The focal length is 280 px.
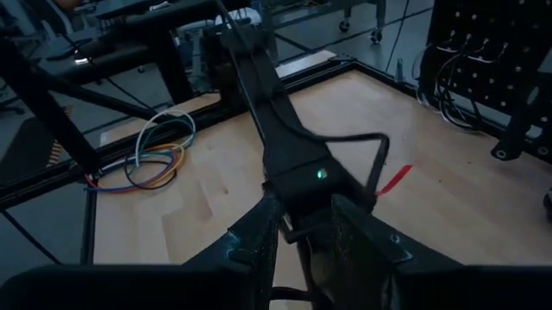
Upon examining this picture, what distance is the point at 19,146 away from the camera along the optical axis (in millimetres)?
2428

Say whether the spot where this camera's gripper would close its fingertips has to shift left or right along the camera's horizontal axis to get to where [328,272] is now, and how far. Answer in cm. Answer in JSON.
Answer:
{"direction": "right", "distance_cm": 2.4}

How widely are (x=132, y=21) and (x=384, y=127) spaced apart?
831mm

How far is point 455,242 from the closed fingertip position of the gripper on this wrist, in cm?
37.5

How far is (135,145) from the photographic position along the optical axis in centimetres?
66.7

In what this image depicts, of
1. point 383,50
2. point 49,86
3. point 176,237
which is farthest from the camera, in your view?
point 383,50

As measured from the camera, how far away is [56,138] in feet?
1.885

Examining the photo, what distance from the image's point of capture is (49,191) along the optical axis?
625 mm

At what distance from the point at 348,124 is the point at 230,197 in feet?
1.003

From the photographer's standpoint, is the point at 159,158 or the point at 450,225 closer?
the point at 450,225

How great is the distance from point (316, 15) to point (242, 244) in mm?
3132

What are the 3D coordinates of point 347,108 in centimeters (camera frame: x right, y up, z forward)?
(16.7, 11.5, 67.7)

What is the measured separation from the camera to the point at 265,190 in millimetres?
276

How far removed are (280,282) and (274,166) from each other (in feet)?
0.655

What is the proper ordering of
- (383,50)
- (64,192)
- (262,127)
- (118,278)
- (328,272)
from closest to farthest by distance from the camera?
(118,278)
(328,272)
(262,127)
(64,192)
(383,50)

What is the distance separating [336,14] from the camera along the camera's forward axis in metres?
3.841

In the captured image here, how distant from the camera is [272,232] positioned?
80 mm

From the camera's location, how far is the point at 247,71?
318 millimetres

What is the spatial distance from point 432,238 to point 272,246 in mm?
392

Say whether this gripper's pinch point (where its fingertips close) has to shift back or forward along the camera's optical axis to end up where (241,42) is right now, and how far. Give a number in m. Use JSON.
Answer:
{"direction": "forward", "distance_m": 0.223}

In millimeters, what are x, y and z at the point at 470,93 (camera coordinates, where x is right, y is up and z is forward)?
(377, 122, 544)

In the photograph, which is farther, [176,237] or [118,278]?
[176,237]

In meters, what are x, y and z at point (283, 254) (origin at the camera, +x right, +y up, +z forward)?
(0.008, -0.146, 0.413)

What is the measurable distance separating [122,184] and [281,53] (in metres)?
2.866

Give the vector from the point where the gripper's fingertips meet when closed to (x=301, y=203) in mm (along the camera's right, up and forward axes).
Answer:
(10, -24, 140)

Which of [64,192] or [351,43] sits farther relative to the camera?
[351,43]

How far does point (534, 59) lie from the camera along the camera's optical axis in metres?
0.431
